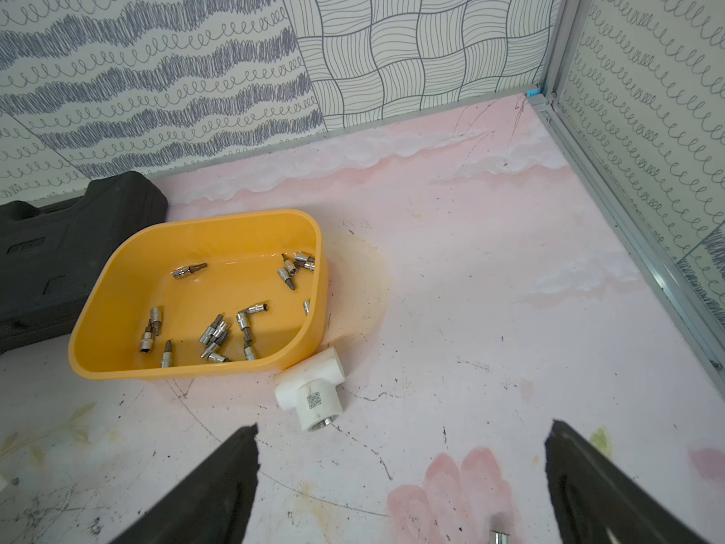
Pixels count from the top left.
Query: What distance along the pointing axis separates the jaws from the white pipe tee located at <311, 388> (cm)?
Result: 13.6 cm
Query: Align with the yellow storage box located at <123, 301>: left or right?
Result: left
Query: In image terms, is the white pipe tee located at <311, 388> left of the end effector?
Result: yes
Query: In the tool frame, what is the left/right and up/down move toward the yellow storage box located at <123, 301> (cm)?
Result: left: 31.2 cm, down: 9.8 cm
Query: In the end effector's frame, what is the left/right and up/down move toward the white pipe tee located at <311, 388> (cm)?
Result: left: 8.0 cm, down: 12.6 cm
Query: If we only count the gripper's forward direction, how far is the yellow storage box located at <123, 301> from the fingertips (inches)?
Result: 8.8 in
